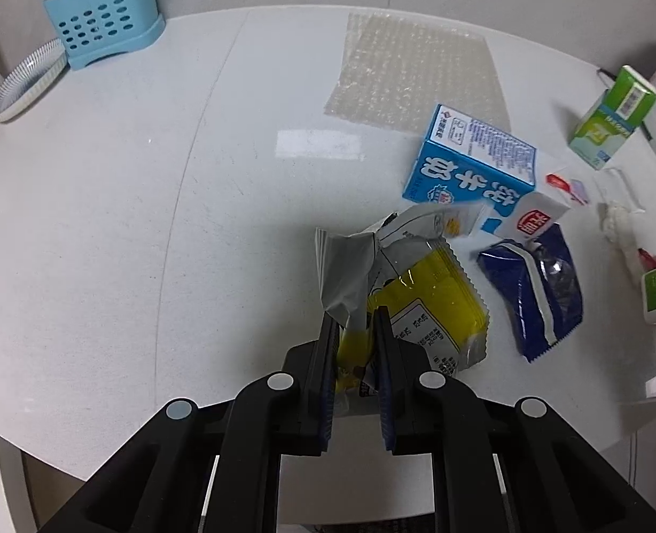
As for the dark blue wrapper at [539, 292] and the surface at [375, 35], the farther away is the surface at [375, 35].
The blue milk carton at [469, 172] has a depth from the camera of 18.7cm.
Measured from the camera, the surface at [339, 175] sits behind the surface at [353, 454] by 6.8cm.
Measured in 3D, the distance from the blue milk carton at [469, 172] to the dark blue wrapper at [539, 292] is 9.5cm.
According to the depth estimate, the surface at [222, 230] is 22.3cm from the camera.
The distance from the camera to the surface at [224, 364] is 19.2cm.
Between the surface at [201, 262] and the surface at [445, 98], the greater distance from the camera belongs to the surface at [445, 98].
